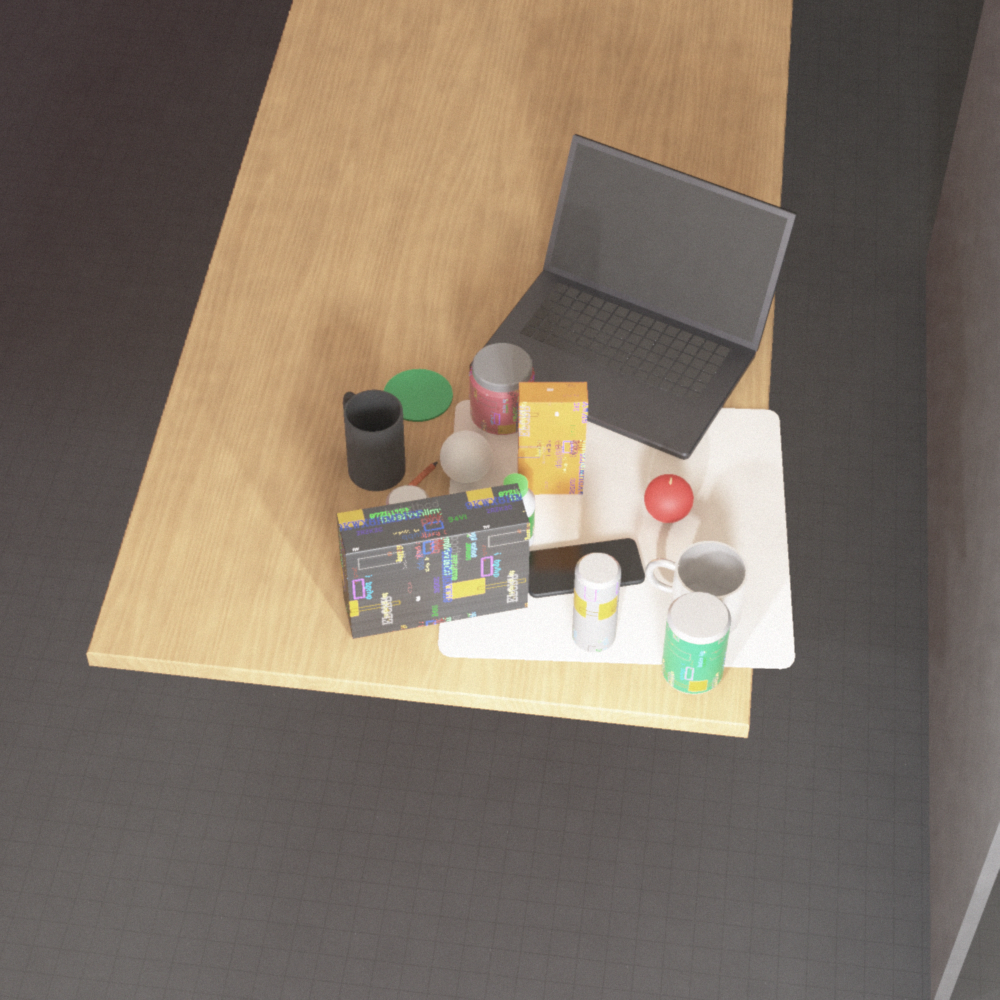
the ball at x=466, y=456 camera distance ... 2.58 metres.
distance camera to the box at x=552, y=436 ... 2.53 metres.
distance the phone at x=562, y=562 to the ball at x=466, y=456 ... 0.18 metres.
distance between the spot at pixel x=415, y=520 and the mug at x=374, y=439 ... 0.20 metres.
